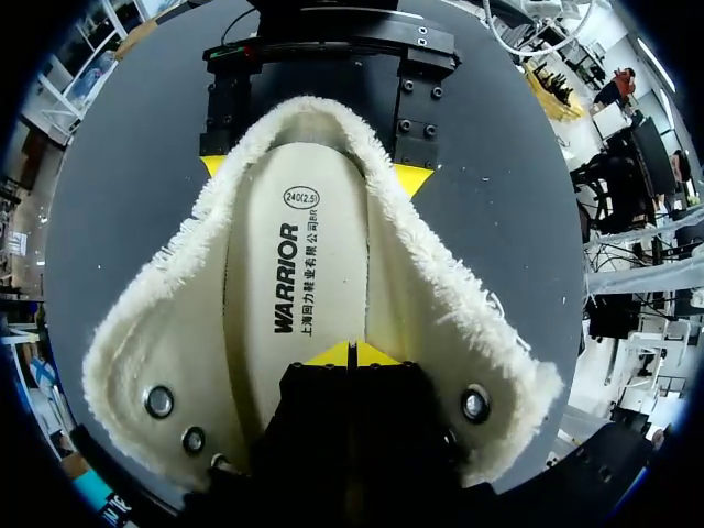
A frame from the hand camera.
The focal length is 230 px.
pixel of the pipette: pipette not found
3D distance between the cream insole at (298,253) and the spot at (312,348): 0.045 metres
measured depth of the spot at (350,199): 0.108 metres
